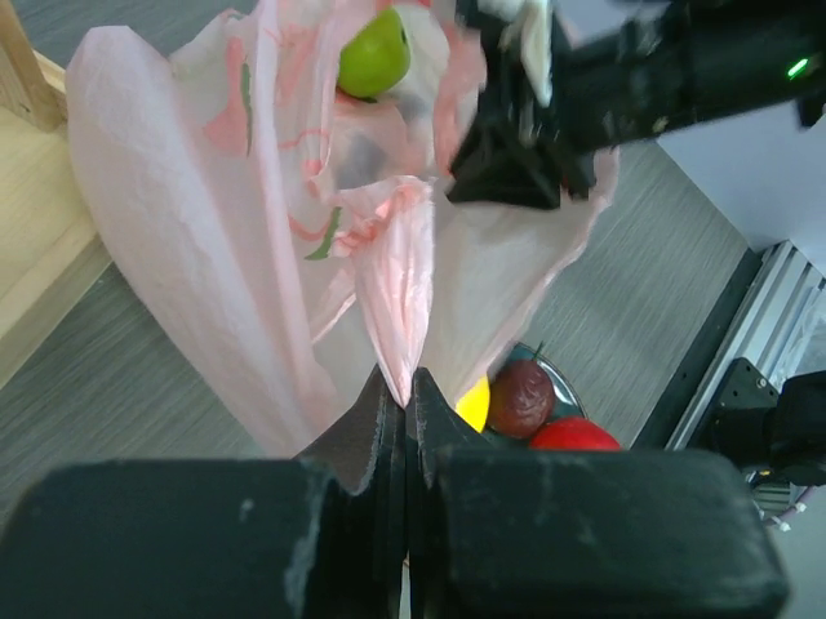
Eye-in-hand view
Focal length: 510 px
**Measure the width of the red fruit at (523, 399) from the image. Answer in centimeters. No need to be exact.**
6 cm.

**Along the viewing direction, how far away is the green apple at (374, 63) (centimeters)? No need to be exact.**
43 cm.

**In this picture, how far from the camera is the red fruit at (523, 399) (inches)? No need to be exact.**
16 in.

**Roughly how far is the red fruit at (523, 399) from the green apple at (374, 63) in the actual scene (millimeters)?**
306 mm.

